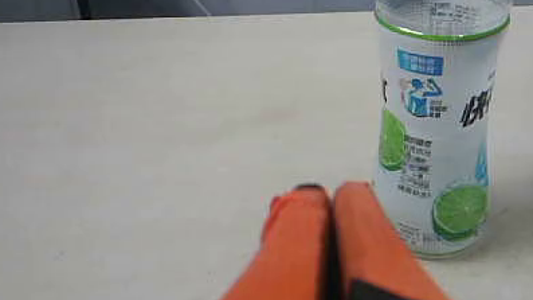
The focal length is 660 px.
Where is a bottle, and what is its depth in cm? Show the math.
Location: (439, 55)
Edge pixels: (380, 46), (500, 46)
Span in pixels = 500 - 380 = 120 px
Actual span ~ 6.0 cm
Distance = focal length * actual span / span in pixels = 660 * 6.0 / 120 = 33.0 cm
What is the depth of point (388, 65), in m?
0.347
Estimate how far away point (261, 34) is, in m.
0.681
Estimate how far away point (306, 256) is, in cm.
9.0
